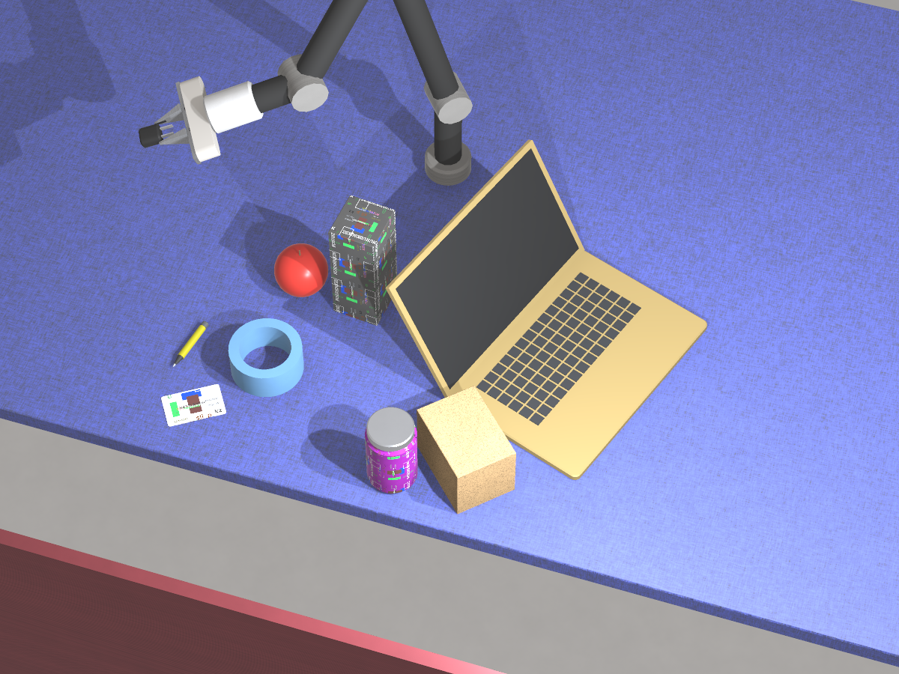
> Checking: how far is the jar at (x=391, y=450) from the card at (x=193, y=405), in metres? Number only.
0.3
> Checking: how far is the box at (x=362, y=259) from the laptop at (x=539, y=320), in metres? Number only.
0.3
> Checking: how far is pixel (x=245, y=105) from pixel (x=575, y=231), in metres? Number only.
0.6
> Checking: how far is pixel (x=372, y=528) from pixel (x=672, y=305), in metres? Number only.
0.9
